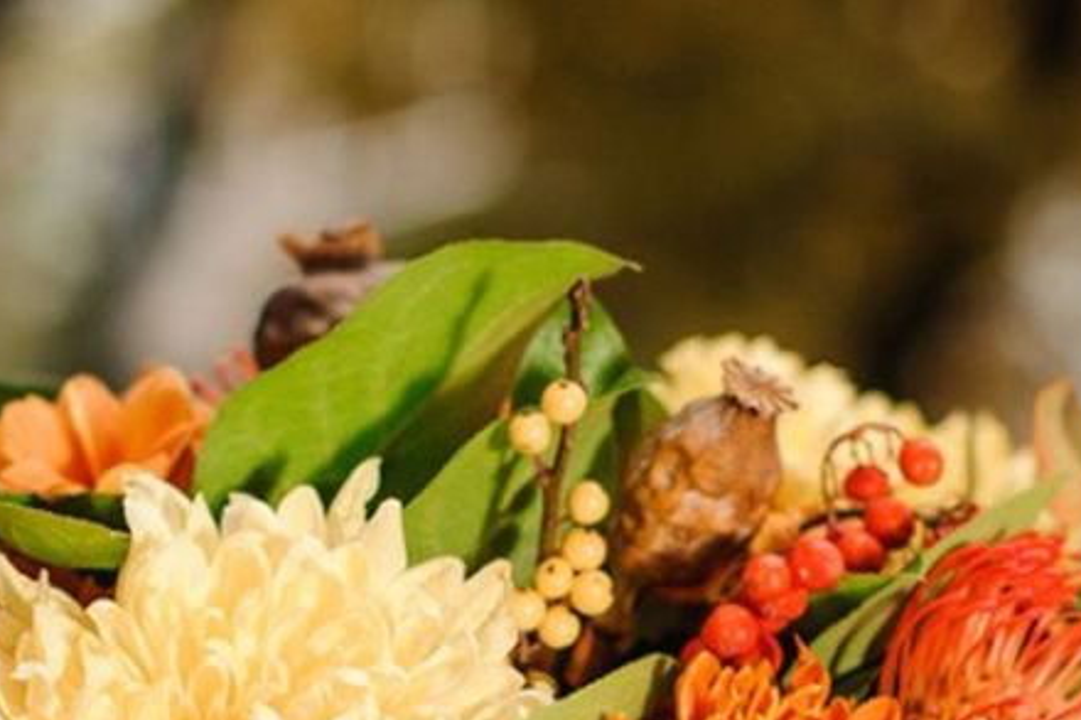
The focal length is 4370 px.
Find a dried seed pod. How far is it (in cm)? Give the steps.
Pixel: (701, 487)
Opposite edges: (625, 590), (770, 372)
Size in the image = √((770 − 625)² + (590 − 372)²) = 262 px
Physical size ≈ 4.5 cm
Depth = focal length × physical size / size in the image = 4370 × 4.5 / 262 = 75.1 cm
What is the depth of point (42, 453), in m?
0.782
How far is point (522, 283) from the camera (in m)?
0.748
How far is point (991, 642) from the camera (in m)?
0.752
